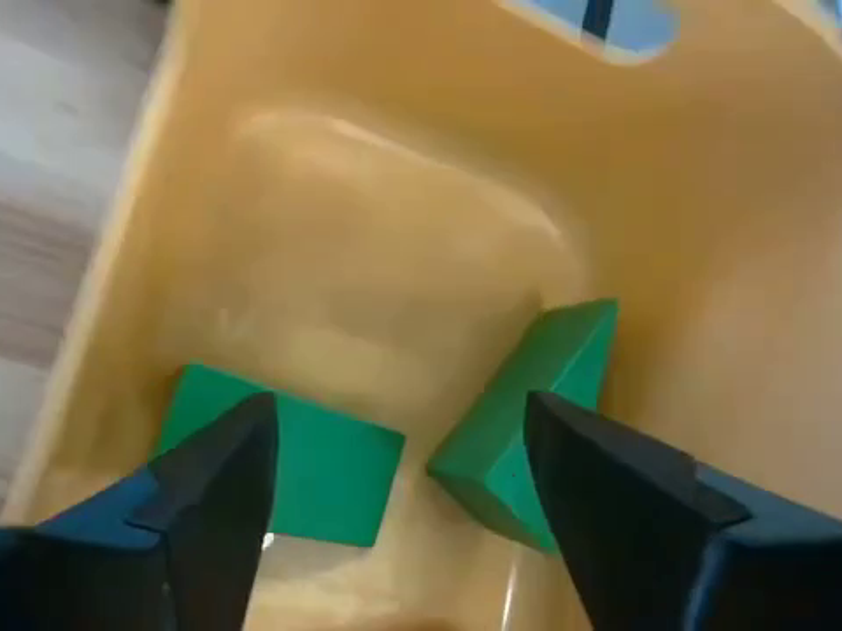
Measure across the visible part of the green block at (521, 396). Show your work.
Real span ≈ 6.2 cm
Edges: (486, 527), (545, 312)
Span in the image = √((545 − 486)² + (527 − 312)²) = 223 px
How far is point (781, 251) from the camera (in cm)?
12.5
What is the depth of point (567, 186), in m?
0.156
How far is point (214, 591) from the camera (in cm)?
7.3
